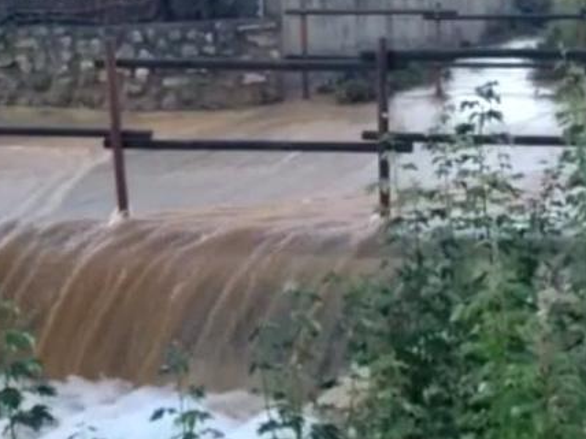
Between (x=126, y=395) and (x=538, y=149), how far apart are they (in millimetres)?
4442

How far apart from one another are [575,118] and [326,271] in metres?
2.91

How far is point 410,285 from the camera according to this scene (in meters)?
4.49

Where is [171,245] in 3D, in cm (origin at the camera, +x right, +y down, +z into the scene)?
(-61, 13, 753)

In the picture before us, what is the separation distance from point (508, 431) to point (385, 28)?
50.0 feet

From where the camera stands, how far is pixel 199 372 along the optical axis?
7014 millimetres

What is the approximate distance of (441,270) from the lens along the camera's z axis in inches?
177

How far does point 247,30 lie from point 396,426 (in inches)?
454

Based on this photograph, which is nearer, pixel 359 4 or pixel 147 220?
pixel 147 220

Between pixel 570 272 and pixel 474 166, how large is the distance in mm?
1253

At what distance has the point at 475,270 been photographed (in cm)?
410

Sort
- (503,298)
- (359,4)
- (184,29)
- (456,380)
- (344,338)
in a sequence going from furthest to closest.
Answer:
(359,4) > (184,29) > (344,338) > (456,380) > (503,298)

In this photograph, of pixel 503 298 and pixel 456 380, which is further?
pixel 456 380

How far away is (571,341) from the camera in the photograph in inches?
126

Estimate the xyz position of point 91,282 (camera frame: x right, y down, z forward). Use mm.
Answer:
(-998, 313, 7463)

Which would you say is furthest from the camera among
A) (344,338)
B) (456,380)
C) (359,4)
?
(359,4)

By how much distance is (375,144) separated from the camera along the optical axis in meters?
7.22

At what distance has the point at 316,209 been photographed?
8164mm

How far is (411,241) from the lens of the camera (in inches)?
189

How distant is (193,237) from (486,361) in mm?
4334

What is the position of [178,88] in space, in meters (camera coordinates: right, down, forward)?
(-1.08, -1.24, 14.18)

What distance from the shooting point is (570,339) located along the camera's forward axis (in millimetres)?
3181

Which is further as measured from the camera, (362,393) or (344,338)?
(344,338)
